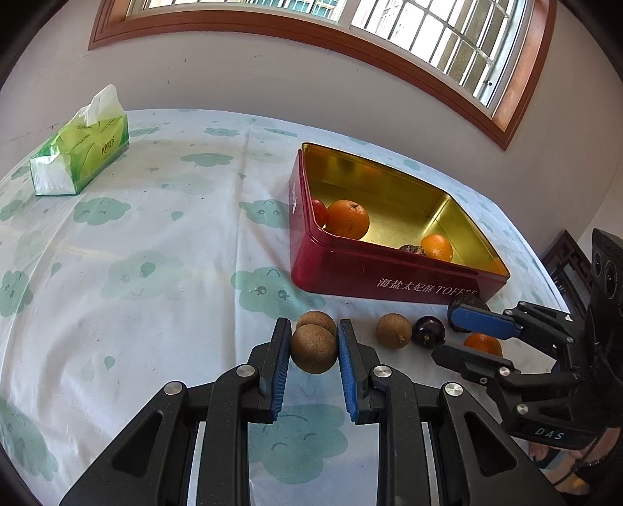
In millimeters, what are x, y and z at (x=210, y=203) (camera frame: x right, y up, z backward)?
(-98, 57, -207)

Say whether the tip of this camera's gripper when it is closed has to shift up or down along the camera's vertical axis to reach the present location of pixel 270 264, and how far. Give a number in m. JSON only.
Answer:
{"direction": "up", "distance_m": 0.034}

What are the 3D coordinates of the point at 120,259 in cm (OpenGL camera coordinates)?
(-14.3, 0.3, -13.5)

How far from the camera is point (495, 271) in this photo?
22.6 cm

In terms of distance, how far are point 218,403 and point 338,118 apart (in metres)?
0.71

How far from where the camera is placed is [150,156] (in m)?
0.24

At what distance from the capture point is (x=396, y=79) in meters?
0.52

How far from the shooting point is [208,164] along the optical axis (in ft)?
0.85

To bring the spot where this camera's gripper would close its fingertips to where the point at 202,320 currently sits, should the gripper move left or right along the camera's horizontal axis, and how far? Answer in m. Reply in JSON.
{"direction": "left", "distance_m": 0.067}

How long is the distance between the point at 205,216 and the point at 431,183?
52.8 cm

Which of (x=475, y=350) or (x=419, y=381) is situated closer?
(x=475, y=350)

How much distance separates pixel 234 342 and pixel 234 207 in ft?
0.44

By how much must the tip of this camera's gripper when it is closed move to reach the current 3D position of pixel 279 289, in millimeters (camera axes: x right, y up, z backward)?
(-24, 16, -35)

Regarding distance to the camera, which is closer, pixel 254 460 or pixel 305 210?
pixel 254 460

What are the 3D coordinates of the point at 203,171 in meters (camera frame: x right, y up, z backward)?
(-0.129, 0.108, -0.244)

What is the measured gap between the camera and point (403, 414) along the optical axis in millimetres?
59

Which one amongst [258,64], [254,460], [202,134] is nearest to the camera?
[254,460]

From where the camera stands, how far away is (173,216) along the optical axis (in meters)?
0.18

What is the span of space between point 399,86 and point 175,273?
29.31 inches

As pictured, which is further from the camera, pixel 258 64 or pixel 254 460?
pixel 258 64

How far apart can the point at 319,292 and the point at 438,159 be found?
817mm

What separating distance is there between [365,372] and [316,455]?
0.06 metres

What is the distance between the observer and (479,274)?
0.18 meters

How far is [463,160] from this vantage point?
28.93 inches

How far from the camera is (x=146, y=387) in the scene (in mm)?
91

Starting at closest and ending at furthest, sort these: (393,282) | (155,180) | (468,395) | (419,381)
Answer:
(468,395)
(419,381)
(393,282)
(155,180)

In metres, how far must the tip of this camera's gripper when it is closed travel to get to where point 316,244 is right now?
0.05
